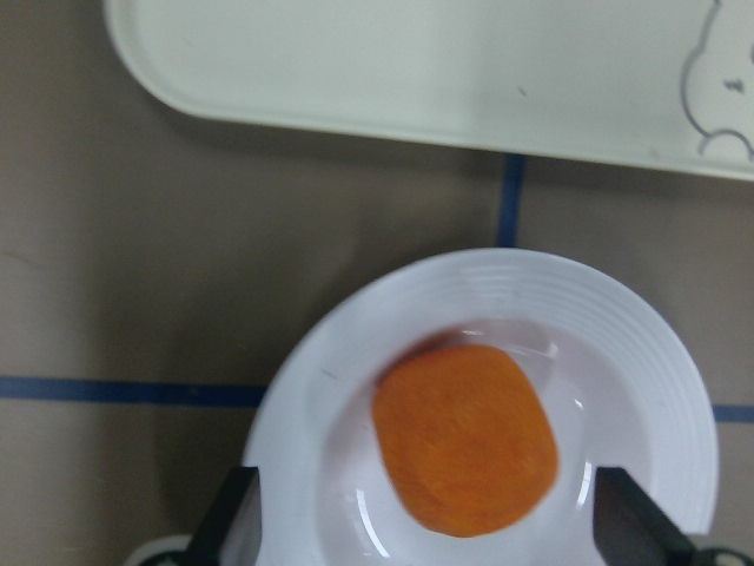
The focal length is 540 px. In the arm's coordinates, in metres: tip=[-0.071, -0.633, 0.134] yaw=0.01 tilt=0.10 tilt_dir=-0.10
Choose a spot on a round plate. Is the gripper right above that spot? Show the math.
Round plate: pixel (616, 380)
Going straight down, the gripper lands at: (388, 389)
Error right in the image ~ 0.116 m
Error up in the image ~ -0.004 m
Image right, in the arm's axes = (cos(yaw), sin(yaw)) = (cos(0.01), sin(0.01)) = (1.000, 0.010)
Image up, in the arm's axes = (-sin(yaw), cos(yaw)) = (-0.010, 1.000)
Move = error right * image right + error up * image up = 0.116 * (1.000, 0.010) + (-0.004) * (-0.010, 1.000) = (0.116, -0.003) m
New position = tip + move = (-0.071, -0.633) + (0.116, -0.003) = (0.045, -0.636) m
Length of the move = sqrt(0.116**2 + (-0.003)**2) = 0.116 m
Lined up (within 0.02 m)? 0.116 >= 0.02, so no
